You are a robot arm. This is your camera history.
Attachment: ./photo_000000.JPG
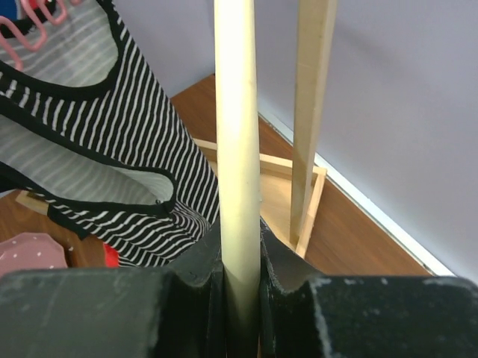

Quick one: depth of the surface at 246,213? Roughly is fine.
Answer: ~8 centimetres
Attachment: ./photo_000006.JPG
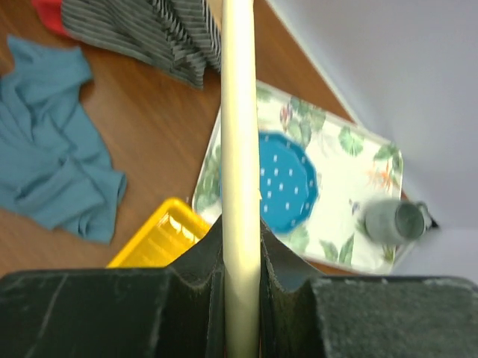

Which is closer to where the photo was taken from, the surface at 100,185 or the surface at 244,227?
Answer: the surface at 244,227
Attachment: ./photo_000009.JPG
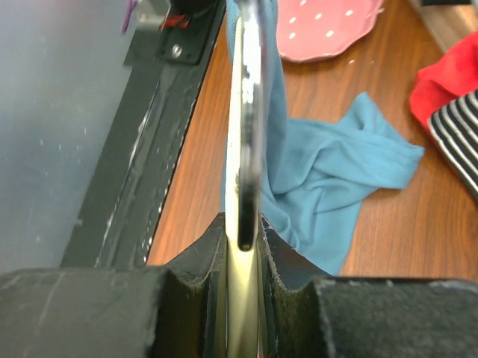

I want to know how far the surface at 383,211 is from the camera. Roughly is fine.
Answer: ~34 centimetres
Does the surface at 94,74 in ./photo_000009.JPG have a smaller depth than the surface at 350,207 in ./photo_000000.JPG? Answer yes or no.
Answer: yes
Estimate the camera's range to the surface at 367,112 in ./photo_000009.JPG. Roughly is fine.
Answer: ~34 centimetres
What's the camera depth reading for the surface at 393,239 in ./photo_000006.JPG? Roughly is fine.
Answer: ~57 centimetres
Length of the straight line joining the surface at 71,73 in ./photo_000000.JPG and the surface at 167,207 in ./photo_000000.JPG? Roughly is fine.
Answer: ~17 centimetres
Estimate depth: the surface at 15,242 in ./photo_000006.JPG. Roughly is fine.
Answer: ~42 centimetres
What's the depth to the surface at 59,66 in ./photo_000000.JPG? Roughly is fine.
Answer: ~27 centimetres
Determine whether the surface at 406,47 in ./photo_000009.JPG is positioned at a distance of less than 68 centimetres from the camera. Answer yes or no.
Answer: yes
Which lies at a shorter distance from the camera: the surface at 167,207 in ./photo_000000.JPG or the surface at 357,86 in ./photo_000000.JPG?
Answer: the surface at 167,207 in ./photo_000000.JPG
